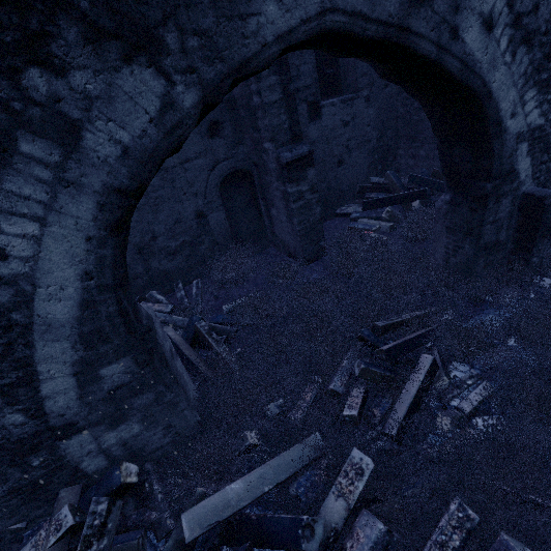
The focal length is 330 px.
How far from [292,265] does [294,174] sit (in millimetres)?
1674

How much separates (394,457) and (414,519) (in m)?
0.68

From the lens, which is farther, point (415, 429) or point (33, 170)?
point (415, 429)

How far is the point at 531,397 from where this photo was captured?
3.30 metres

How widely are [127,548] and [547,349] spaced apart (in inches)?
188

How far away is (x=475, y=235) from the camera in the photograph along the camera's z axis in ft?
14.8

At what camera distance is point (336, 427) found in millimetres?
3378

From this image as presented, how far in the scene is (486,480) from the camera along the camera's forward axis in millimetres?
2529

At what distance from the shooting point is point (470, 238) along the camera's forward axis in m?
4.61

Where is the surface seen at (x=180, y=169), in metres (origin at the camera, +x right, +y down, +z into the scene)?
(-1.79, -2.00, 6.56)

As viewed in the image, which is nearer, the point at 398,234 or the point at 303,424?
the point at 303,424

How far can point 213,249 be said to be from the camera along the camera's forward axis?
7441mm

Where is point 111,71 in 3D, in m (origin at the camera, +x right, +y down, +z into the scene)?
(-1.01, -1.25, 2.19)

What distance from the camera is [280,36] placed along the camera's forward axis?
250 centimetres

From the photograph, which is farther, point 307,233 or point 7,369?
point 307,233

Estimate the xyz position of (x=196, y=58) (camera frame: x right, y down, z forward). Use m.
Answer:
(-0.52, -1.45, 2.35)

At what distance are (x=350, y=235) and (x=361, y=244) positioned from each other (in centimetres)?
42

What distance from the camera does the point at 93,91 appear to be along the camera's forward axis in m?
2.19

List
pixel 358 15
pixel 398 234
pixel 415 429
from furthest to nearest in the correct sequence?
pixel 398 234, pixel 415 429, pixel 358 15

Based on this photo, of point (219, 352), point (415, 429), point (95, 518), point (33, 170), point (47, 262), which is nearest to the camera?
point (33, 170)

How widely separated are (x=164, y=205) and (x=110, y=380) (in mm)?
4332

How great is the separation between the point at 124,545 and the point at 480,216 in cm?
541

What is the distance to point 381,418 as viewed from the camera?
3.37 meters
